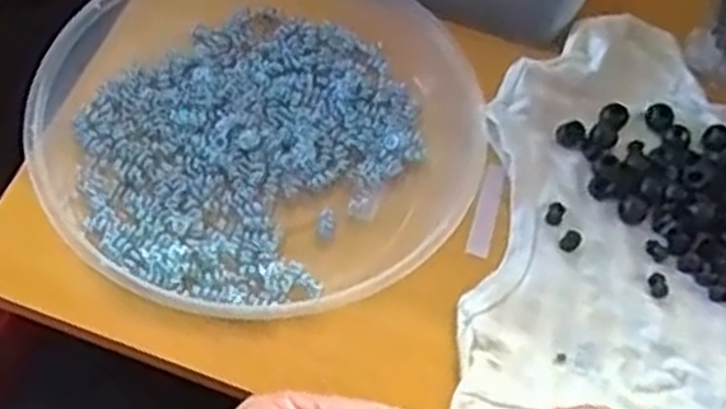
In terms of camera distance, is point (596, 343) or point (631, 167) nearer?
point (596, 343)

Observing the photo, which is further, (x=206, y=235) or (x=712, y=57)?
(x=712, y=57)

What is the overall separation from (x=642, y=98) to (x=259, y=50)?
0.731 feet

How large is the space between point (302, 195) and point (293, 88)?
7.0 cm

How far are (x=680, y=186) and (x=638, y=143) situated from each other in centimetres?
3.6

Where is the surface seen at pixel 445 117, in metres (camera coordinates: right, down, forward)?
(0.044, -0.047, 0.533)

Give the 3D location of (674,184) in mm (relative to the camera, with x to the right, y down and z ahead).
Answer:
(167, -11, 536)

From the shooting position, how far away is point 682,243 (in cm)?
52.0

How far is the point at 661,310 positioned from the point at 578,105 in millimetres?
128

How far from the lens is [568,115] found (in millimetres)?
559

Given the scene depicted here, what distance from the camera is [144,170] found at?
0.508 m

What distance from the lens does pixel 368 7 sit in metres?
0.580

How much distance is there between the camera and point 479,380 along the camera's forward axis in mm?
470

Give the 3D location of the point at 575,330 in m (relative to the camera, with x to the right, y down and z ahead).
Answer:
(0.105, 0.063, 0.491)

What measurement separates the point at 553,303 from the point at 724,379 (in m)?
0.088

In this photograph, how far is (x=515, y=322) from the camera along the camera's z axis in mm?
487

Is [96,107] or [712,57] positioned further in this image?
[712,57]

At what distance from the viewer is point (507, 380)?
472 millimetres

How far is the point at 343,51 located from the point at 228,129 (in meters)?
0.089

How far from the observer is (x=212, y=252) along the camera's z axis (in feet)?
1.590

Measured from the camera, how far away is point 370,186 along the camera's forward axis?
20.55 inches
